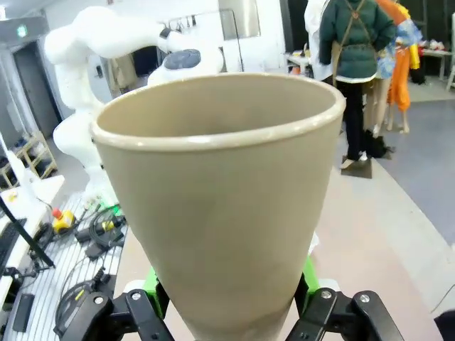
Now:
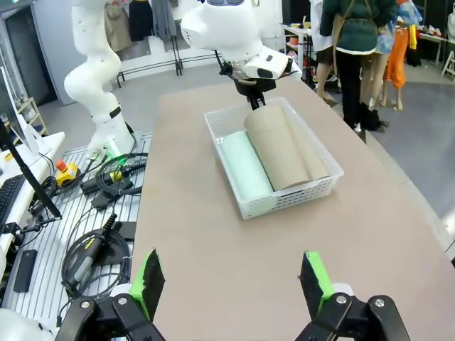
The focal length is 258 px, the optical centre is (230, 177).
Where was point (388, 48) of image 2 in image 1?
[389, 72]
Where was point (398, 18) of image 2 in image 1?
[397, 39]
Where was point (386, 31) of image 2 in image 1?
[386, 54]
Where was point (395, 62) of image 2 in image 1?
[398, 84]
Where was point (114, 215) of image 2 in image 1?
[103, 268]
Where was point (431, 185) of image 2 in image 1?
[439, 211]
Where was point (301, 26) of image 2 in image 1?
[303, 55]
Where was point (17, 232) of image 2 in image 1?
[16, 276]
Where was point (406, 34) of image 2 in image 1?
[407, 54]
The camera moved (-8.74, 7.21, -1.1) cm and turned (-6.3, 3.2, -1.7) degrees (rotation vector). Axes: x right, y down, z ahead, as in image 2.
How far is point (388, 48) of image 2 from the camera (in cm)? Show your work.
Same point in image 1: (389, 72)
Lens distortion: too large to triangulate
Estimated depth ≈ 166.0 cm
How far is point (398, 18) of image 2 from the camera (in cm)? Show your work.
Same point in image 1: (397, 39)
Lens distortion: too large to triangulate
Estimated depth ≈ 148.2 cm
